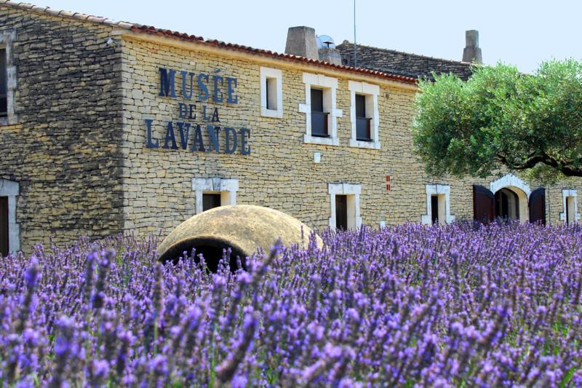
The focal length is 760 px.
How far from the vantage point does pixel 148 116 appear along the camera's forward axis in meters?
13.2

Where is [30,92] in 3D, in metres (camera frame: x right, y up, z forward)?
(-4.79, 1.87, 13.86)

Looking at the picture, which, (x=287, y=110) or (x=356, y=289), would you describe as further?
(x=287, y=110)

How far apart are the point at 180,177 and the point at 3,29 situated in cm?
453

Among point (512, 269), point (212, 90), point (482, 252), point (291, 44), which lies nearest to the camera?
point (512, 269)

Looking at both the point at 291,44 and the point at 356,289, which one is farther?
the point at 291,44

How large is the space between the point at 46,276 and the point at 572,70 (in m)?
13.2

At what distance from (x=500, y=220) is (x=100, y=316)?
1366 cm

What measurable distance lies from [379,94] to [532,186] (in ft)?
25.0

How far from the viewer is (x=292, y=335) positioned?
310 centimetres

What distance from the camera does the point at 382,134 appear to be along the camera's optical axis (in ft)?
60.0

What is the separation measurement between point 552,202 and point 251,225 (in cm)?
1902

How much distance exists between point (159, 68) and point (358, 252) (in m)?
7.59

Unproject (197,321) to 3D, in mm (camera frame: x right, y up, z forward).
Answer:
(-322, -438, 2598)

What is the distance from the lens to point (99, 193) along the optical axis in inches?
507

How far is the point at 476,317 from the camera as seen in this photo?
11.3 feet

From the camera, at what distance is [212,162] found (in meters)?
14.1

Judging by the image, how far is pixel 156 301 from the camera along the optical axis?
2881 mm

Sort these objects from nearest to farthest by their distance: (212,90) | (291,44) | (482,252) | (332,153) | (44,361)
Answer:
(44,361) < (482,252) < (212,90) < (332,153) < (291,44)

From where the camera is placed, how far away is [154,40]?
43.0 feet

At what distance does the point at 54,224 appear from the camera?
13.4 metres

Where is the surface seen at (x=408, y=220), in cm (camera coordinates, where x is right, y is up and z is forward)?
(291, -67, 1867)

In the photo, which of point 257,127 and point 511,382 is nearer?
point 511,382
